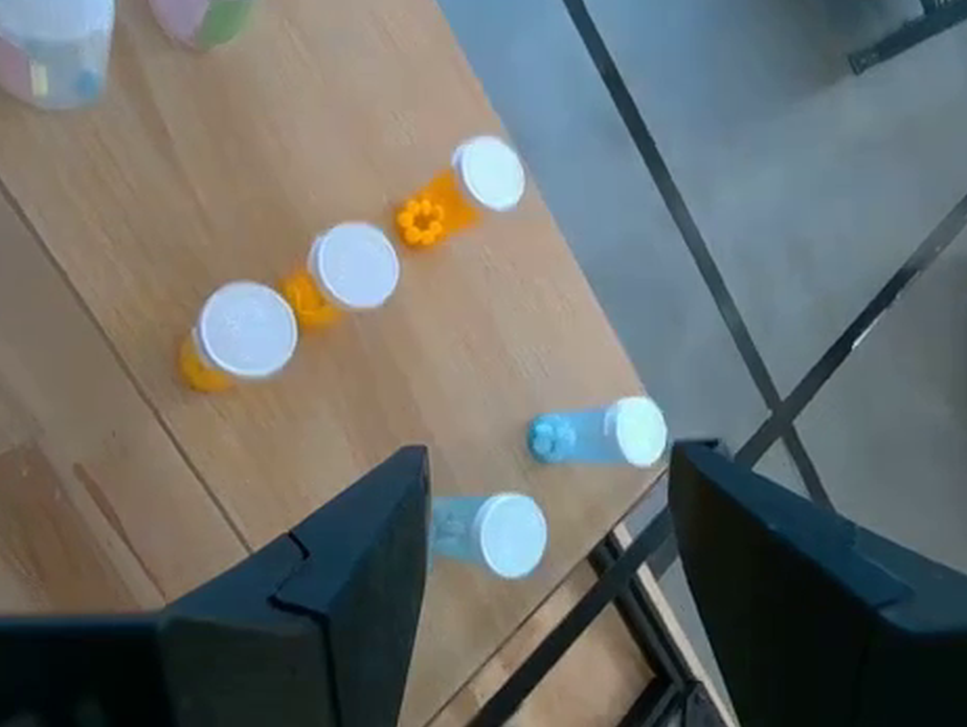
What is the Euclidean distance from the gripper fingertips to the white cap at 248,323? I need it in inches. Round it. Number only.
4
